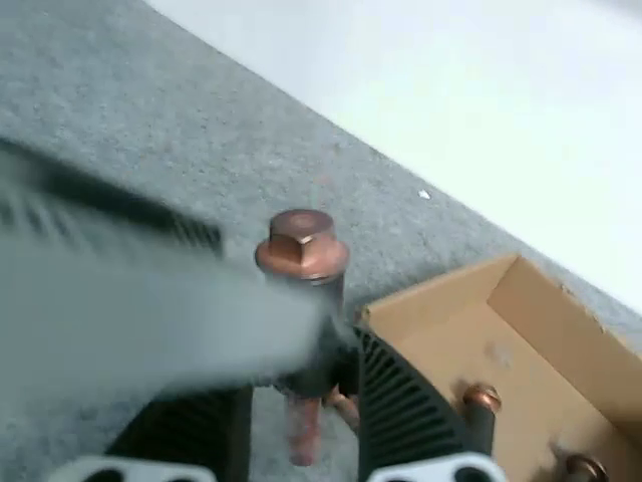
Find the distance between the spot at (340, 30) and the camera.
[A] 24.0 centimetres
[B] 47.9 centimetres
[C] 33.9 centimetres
[B] 47.9 centimetres
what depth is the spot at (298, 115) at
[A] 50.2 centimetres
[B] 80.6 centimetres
[A] 50.2 centimetres
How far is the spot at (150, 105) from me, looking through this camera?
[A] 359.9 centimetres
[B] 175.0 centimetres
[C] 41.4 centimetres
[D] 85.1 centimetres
[C] 41.4 centimetres
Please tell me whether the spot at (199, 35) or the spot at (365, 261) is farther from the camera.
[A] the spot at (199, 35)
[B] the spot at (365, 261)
[A] the spot at (199, 35)
